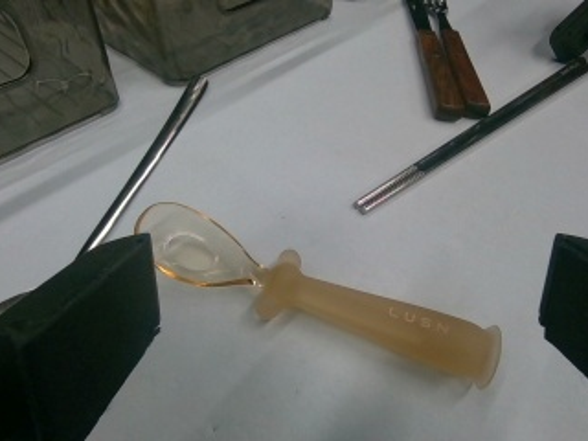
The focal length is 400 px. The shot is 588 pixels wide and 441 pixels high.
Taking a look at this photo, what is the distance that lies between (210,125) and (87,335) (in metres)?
0.16

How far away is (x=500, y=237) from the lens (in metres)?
0.18

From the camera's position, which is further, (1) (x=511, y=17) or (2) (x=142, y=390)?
(1) (x=511, y=17)

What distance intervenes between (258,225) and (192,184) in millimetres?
37

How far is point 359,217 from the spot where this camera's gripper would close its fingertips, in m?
0.07

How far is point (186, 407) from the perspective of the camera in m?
0.12

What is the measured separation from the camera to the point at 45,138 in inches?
7.48

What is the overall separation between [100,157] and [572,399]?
0.21 m

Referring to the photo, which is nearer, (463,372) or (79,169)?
(463,372)

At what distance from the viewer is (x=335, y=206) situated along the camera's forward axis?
179 millimetres

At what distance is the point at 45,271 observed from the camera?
149 millimetres

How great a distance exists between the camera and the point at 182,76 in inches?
8.81

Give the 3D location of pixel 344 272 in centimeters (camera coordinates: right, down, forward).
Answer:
(2.0, 2.1, 15.8)

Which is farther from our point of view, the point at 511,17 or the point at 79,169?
the point at 511,17

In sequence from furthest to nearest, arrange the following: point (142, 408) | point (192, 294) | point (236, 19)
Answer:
point (236, 19) → point (192, 294) → point (142, 408)

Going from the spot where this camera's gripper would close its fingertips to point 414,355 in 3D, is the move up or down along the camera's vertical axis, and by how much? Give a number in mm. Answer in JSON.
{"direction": "down", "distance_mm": 37}

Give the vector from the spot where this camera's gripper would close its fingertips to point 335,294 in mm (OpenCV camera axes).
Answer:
(-1, 18, 24)

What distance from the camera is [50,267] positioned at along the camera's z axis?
0.15 metres

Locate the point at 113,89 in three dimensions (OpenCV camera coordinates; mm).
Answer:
(-90, -66, 203)

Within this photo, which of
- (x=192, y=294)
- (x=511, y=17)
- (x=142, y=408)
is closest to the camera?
(x=142, y=408)

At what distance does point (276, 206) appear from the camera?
0.580 ft

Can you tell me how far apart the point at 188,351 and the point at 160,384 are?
0.01 metres

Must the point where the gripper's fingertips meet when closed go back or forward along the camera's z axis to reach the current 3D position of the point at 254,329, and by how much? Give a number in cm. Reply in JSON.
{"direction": "forward", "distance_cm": 2.7}

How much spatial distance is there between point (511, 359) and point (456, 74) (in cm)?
17.6

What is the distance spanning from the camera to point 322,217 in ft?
0.57

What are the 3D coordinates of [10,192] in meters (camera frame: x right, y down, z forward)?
(-0.118, -0.012, 0.170)

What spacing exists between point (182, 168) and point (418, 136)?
125 millimetres
